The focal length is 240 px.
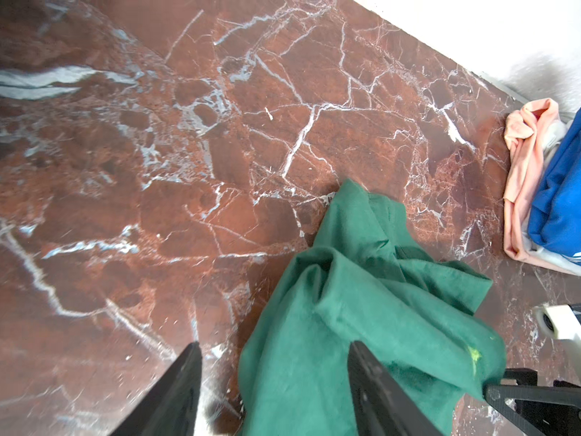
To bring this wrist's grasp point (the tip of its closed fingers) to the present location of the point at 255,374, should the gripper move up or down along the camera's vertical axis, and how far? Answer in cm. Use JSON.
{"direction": "down", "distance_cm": 5.7}

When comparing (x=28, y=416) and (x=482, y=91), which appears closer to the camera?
(x=28, y=416)

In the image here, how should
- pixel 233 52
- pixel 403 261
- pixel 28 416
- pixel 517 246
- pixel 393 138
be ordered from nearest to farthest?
pixel 28 416, pixel 233 52, pixel 403 261, pixel 393 138, pixel 517 246

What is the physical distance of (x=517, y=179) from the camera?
401 mm

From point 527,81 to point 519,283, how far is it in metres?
0.33

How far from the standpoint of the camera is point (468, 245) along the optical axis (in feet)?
1.19

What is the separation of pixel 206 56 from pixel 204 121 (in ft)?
0.18

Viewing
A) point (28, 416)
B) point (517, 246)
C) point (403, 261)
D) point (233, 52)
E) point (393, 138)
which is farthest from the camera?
point (517, 246)

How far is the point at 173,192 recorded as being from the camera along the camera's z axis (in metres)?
0.19

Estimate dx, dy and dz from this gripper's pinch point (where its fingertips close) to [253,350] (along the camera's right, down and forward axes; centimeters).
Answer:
(-2.2, 4.2, 8.9)

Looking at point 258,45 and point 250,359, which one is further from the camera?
point 258,45

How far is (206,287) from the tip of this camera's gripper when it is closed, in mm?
123

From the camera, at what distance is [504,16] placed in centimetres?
34.7

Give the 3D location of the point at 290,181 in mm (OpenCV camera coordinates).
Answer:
(-1, -34, 240)

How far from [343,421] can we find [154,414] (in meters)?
0.20

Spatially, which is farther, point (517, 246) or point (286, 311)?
point (517, 246)

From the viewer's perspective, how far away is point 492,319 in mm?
376

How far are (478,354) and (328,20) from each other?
0.35m

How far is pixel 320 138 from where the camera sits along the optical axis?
0.850 ft

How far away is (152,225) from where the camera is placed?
18.4cm

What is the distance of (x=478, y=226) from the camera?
1.230ft

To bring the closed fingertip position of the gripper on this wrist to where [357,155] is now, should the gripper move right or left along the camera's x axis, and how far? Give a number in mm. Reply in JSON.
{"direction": "right", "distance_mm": 80}

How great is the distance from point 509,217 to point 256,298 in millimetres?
417

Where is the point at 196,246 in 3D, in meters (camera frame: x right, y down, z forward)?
(-0.078, 0.022, 0.198)

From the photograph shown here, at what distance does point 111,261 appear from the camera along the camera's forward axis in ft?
0.56

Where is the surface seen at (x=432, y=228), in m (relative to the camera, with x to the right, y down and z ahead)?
(0.182, 0.013, 0.329)

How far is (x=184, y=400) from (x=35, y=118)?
19.9cm
